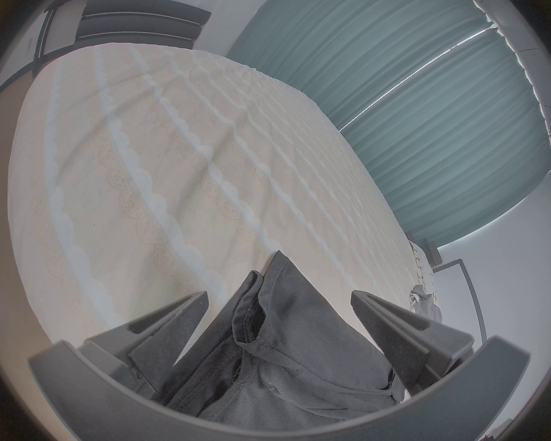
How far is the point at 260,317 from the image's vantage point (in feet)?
0.377

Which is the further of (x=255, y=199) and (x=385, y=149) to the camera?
(x=385, y=149)

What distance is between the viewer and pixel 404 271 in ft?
1.992

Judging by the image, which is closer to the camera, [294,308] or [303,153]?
[294,308]

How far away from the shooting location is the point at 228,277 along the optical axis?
130 millimetres

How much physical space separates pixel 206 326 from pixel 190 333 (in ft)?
0.120

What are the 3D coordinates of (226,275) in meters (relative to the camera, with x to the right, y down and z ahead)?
(-0.043, 0.049, 0.129)

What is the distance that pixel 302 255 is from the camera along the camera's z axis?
0.201 meters

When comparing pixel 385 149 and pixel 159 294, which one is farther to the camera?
pixel 385 149

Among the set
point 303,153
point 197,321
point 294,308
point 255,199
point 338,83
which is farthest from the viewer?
point 338,83

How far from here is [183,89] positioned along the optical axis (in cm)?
18.2

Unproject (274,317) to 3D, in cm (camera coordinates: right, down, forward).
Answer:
(-0.1, 8.1, 11.7)

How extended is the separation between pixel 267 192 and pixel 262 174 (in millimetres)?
31

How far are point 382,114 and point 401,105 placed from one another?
19.7 cm

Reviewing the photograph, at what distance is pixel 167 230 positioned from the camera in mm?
112

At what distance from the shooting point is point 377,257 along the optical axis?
393mm

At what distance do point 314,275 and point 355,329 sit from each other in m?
0.132

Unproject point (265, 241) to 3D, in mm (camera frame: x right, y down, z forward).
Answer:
(-11, 24, 173)

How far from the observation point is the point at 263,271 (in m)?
0.155

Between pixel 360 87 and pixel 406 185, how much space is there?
101.0cm

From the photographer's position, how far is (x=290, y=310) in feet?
0.432

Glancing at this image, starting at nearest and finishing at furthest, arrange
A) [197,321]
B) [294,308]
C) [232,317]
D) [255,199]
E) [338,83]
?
[197,321] < [232,317] < [294,308] < [255,199] < [338,83]

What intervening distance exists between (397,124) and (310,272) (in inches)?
62.53
